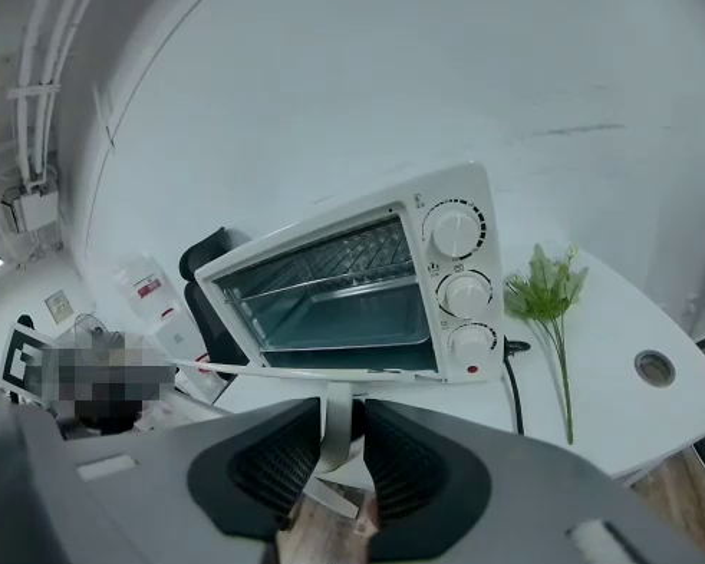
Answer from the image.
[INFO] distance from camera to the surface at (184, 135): 69.8 cm
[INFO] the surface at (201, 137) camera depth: 68.4 cm
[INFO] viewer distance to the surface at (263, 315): 40.8 cm
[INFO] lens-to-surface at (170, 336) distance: 113.1 cm
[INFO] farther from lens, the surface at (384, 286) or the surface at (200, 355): The surface at (200, 355)
